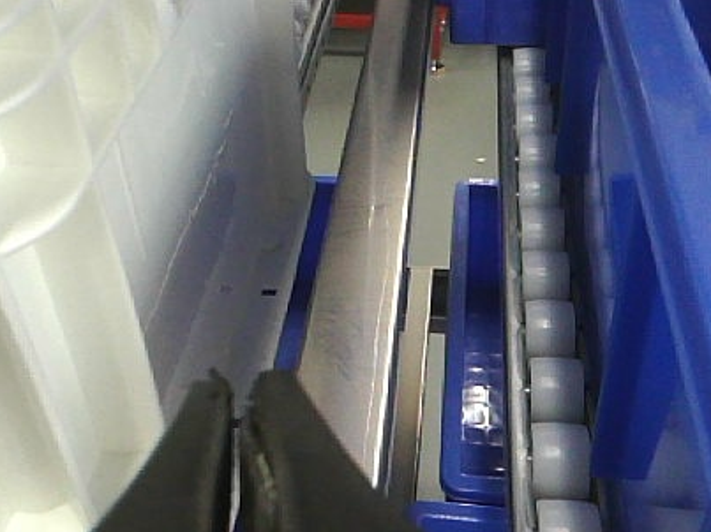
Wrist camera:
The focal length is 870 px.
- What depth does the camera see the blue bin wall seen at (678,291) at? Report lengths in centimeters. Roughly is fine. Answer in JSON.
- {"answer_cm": 15}
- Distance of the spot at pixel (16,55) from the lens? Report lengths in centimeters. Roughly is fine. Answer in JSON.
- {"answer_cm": 17}
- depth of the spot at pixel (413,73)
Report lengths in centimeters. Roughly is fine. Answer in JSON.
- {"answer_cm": 52}
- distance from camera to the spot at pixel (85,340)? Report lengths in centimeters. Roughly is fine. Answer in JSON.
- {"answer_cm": 21}
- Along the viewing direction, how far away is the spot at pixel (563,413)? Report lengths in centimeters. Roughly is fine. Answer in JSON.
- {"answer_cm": 36}
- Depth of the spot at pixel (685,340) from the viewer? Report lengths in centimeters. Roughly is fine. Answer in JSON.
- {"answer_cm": 14}
